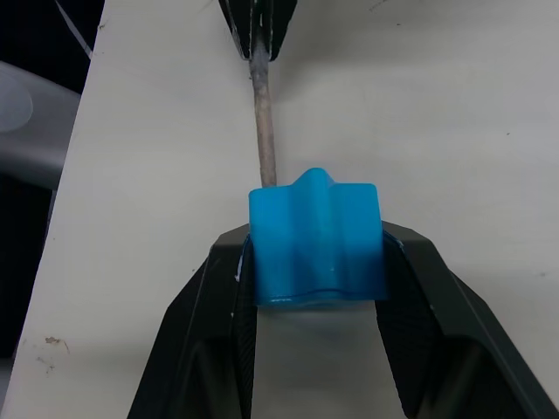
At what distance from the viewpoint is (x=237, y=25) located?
0.091 meters

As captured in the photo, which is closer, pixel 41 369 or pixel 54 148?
pixel 41 369

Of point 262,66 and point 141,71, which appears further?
point 141,71

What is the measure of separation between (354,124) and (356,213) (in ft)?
0.141

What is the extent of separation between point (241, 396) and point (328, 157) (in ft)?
0.234

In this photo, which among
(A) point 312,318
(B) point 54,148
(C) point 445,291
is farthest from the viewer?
(B) point 54,148

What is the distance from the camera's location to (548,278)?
3.72 inches

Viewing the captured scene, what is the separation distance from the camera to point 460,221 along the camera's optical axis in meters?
0.100

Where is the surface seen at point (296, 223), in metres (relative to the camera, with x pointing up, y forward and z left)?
(-0.004, 0.079, -0.004)

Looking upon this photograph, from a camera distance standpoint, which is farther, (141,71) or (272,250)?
(141,71)

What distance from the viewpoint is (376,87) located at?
117 mm

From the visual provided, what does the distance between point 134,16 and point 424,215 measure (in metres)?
0.130

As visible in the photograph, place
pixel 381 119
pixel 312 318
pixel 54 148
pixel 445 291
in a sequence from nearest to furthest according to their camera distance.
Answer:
pixel 445 291, pixel 312 318, pixel 381 119, pixel 54 148

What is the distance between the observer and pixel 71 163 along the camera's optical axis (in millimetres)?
111

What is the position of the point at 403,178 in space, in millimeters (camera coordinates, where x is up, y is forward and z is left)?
(9, 105, -38)

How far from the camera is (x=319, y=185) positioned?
0.256 ft

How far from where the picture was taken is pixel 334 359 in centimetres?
8.2

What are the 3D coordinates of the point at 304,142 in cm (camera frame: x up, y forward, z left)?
(2.0, 10.9, -0.8)

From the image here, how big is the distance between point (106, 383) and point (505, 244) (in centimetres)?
11.7

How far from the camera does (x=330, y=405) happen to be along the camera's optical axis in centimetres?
7.2

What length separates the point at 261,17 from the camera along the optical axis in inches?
3.64

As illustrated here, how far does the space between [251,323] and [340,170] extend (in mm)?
54
